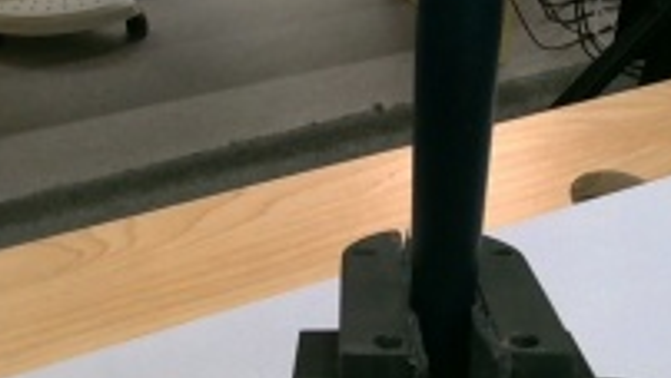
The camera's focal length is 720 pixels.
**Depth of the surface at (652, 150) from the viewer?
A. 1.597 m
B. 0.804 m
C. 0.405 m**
C.

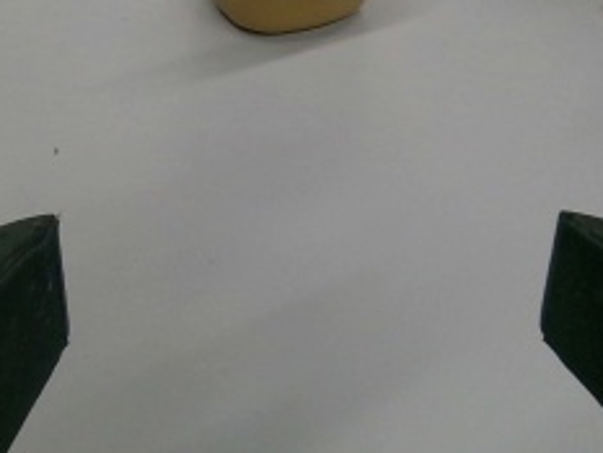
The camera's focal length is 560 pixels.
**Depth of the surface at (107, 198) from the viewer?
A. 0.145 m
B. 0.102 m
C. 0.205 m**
C.

